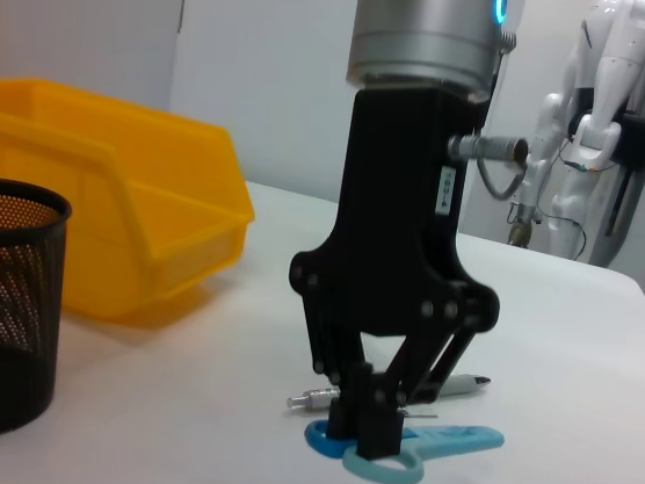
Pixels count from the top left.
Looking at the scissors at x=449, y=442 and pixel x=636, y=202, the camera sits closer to the scissors at x=449, y=442.
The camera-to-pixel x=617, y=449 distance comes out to 439 mm.
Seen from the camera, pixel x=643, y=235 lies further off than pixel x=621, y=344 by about 1335 mm.
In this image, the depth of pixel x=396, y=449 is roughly 308 mm.
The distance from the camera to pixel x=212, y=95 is 899 mm.
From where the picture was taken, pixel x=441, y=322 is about 282 mm away.
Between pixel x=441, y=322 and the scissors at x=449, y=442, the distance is 96 mm.
